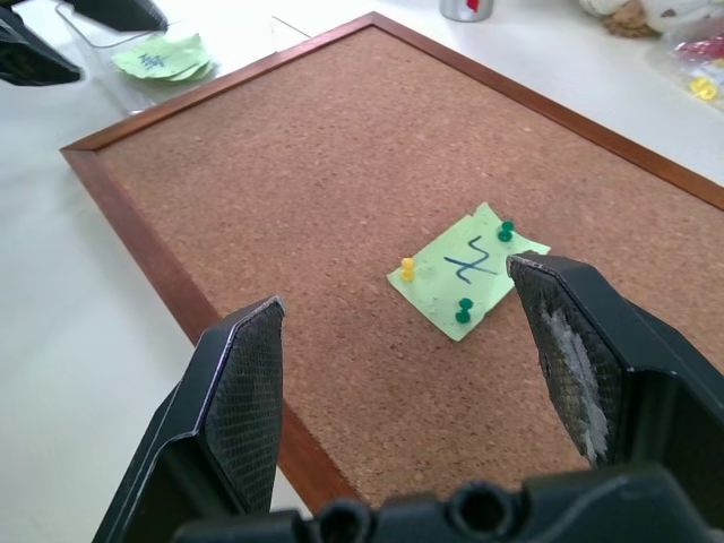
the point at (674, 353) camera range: 2.4 in
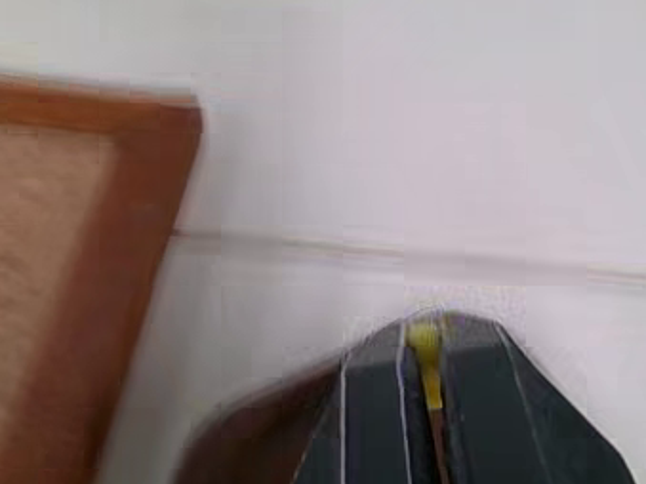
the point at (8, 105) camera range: 8.0 in
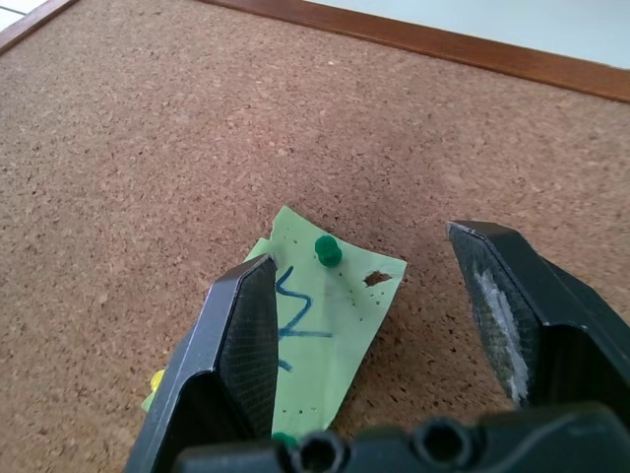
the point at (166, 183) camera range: 6.3 in
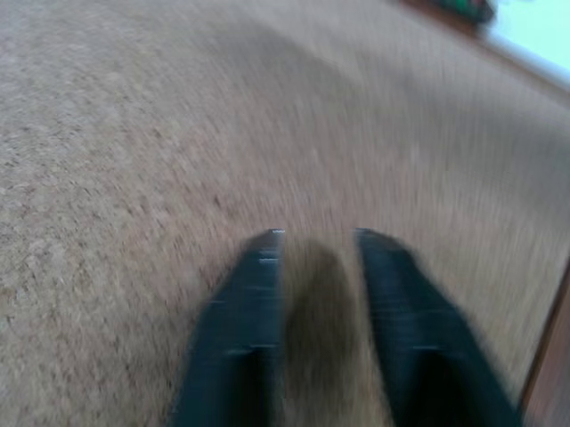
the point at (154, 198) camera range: 4.5 in
